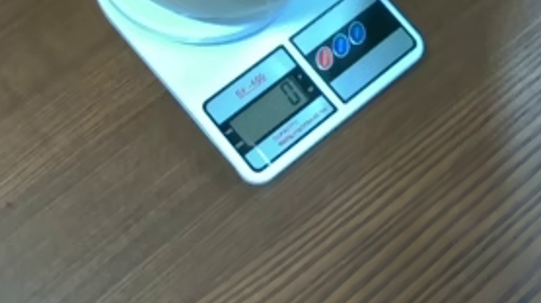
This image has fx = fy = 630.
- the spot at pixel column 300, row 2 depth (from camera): 412 mm
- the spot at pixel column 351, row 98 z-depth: 405 mm
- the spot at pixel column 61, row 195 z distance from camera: 385 mm
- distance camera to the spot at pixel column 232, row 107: 389 mm
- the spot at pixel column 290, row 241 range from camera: 391 mm
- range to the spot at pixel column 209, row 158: 401 mm
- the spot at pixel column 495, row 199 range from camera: 412 mm
